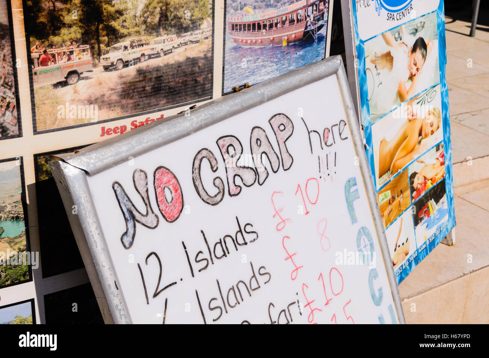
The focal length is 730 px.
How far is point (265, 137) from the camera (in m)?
1.710
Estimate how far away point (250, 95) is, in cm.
167.1
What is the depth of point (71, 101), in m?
1.694
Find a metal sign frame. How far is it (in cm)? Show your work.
Position in the image: (171, 133)
Edge pixels: (68, 214), (354, 112)
Size in pixels = √((354 − 68)² + (214 − 112)²) = 304 px
Actual size ≈ 61.0 cm
Depth = focal length × actual size / size in pixels = 730 × 61.0 / 304 = 146.5 cm
